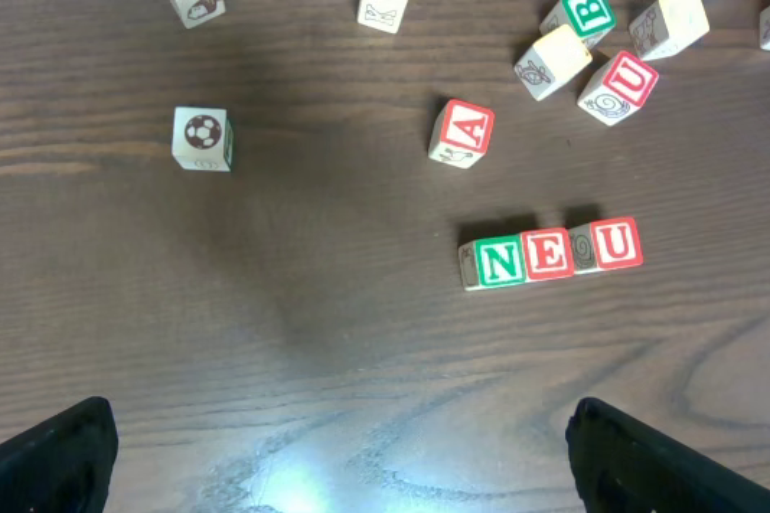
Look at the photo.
left/right shift for the cube located at (554,59):
13.9 cm to the right
tool tip to the cube located at (554,59) along axis:
25.3 cm
